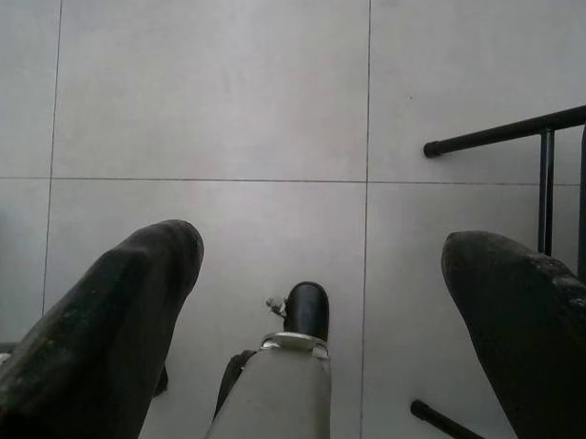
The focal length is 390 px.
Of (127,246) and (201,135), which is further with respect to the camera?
(201,135)

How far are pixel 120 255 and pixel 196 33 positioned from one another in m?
0.69

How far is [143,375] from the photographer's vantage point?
0.236 ft

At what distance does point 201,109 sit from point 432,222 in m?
0.43

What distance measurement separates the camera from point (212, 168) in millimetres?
659

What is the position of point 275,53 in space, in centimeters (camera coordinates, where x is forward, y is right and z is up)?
(65.2, -3.0, 28.2)

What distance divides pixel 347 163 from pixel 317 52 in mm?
196

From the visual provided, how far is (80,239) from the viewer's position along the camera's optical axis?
683mm

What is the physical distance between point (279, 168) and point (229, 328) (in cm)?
28.1

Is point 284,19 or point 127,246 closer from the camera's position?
point 127,246

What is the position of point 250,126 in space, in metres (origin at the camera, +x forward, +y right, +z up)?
(0.654, -0.072, 0.158)

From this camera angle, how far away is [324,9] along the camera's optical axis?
2.122ft

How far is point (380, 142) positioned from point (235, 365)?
43.9 centimetres

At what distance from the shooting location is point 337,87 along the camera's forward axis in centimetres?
64.4

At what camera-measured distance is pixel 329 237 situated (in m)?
0.64

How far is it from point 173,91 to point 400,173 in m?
0.41

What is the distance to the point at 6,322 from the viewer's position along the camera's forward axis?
0.70 m

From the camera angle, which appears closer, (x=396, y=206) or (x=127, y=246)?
(x=127, y=246)

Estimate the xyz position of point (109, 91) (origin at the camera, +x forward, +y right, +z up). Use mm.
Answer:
(679, -325, 228)

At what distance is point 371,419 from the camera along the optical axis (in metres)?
0.62

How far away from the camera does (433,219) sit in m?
0.62
